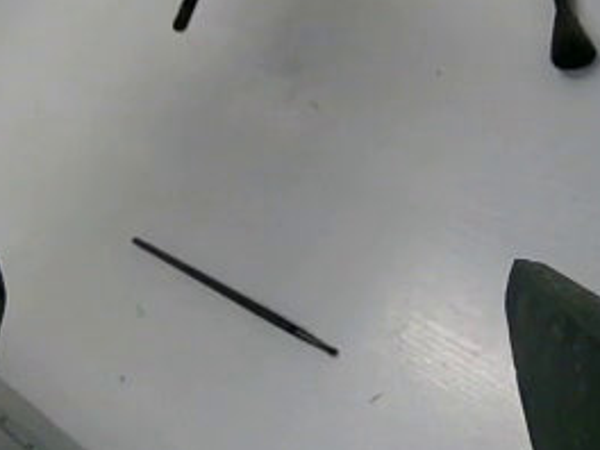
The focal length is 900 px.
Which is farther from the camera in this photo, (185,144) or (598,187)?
(185,144)

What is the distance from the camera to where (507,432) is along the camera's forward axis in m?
0.405

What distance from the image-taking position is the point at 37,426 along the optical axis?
1.787 feet

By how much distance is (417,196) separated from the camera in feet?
1.540

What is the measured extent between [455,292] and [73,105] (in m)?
0.327

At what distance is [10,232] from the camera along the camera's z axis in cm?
61.8

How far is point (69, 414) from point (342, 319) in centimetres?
18.4

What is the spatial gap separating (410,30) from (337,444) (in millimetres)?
233

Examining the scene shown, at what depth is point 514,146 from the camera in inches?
17.79

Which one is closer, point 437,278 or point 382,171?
point 437,278

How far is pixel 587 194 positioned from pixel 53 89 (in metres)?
0.400

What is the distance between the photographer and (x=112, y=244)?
1.858 feet

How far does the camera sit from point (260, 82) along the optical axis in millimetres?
551

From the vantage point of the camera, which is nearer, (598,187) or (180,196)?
(598,187)

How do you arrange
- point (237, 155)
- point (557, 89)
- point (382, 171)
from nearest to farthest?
point (557, 89)
point (382, 171)
point (237, 155)

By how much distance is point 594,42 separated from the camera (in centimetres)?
45.0

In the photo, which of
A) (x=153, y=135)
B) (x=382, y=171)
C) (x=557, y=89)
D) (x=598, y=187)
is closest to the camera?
(x=598, y=187)

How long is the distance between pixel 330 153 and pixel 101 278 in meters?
0.169

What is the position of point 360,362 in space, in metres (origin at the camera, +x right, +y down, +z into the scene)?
(0.030, 0.068, 0.453)

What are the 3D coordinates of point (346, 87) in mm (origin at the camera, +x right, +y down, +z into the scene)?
(27, -80, 517)

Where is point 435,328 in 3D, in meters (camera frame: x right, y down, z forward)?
(0.066, 0.050, 0.440)

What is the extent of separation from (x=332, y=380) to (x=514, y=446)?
9.7 centimetres

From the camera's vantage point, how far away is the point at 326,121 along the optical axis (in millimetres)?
516
